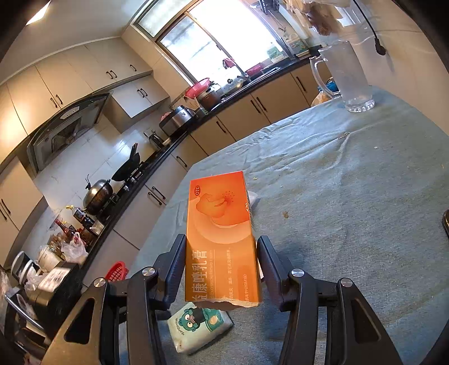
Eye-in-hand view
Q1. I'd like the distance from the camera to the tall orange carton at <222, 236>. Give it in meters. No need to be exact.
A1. Looks like 0.11 meters.

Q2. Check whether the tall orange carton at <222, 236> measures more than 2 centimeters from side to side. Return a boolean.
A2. true

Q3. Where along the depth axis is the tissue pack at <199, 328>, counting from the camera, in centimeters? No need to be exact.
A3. Maybe 14 centimeters.

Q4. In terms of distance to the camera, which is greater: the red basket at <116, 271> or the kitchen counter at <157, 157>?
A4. The kitchen counter is further away.

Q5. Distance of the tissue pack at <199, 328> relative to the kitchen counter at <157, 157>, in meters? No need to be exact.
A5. Roughly 1.32 meters in a straight line.

